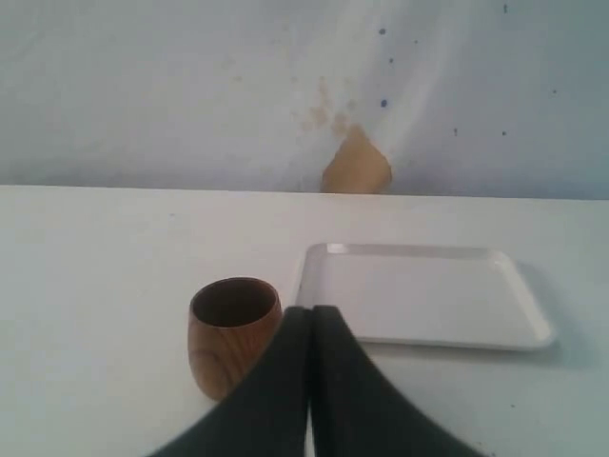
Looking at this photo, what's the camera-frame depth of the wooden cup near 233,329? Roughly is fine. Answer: approx. 32 cm
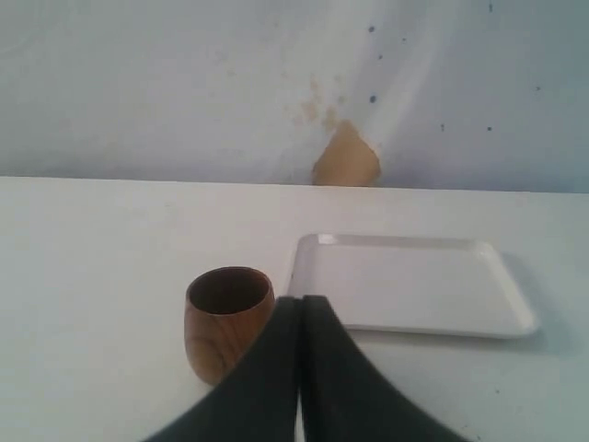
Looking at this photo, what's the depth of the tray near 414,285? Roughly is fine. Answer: approx. 48 cm
